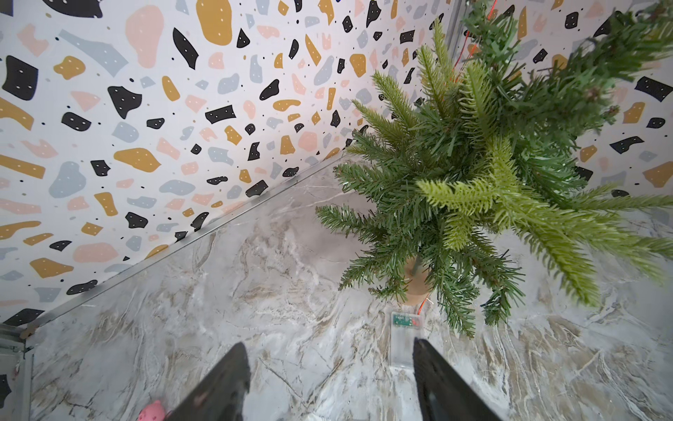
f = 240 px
To face the tree at (468, 171) head-on, the hand should translate 99 mm to the right and 39 mm up.
The scene depth at the tree at (468, 171) is 172 mm.
